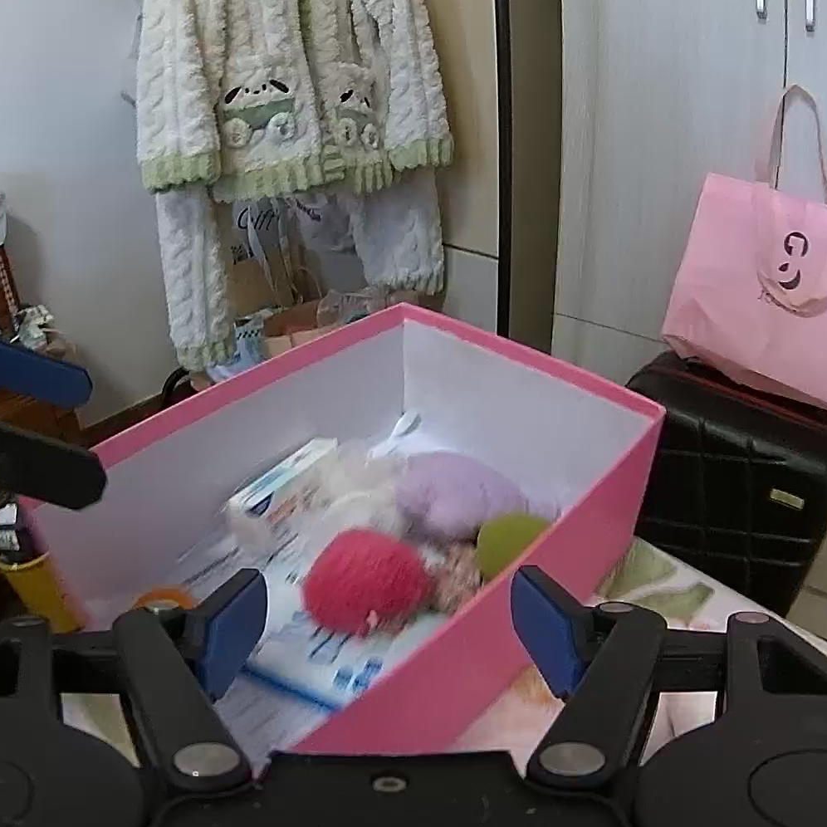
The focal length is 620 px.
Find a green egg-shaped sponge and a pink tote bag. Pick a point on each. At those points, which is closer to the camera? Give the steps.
Green egg-shaped sponge: pixel (504, 536), depth ≈ 31.3 cm
Pink tote bag: pixel (785, 289), depth ≈ 66.1 cm
Depths: 31.3 < 66.1
Closer: green egg-shaped sponge
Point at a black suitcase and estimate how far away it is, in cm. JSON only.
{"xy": [753, 473], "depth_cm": 69.6}
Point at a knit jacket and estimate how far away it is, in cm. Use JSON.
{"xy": [287, 61], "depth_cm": 82.2}
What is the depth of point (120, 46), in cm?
113.9
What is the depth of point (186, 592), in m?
0.35
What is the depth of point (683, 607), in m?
0.33
